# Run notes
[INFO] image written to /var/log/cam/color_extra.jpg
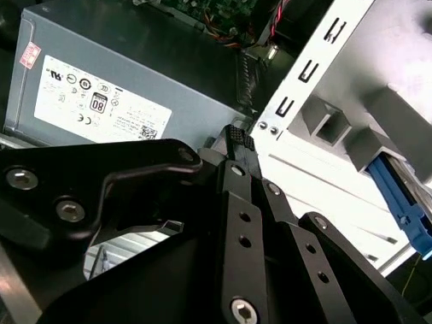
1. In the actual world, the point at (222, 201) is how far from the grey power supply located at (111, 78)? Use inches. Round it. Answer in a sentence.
It's about 5 inches.
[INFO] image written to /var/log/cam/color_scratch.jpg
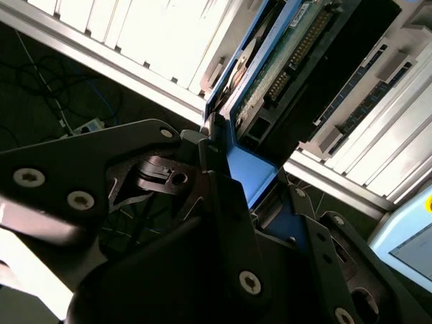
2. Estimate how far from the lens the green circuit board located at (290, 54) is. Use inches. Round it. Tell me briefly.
5 inches or so.
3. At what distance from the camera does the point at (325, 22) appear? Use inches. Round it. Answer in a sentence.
Its depth is about 4 inches.
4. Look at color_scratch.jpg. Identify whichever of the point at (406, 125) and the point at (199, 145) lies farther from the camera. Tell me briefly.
Farther: the point at (406, 125)
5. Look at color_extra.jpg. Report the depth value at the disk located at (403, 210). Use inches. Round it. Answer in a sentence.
The disk located at (403, 210) sits about 11 inches away.
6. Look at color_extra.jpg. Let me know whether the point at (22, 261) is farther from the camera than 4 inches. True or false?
False.
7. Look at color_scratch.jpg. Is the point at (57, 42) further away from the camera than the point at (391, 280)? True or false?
True.
